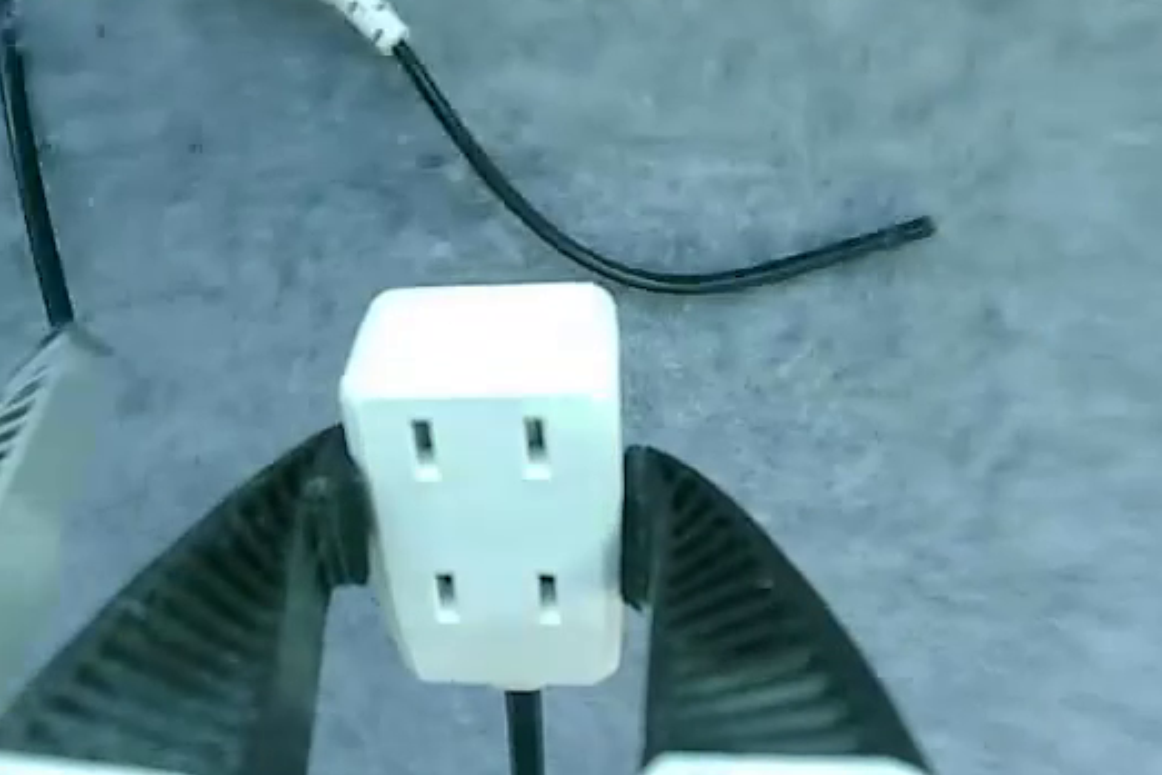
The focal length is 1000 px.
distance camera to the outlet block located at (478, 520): 12.0 cm.
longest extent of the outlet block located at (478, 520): 5.3 cm.
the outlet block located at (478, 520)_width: 3.0 cm.
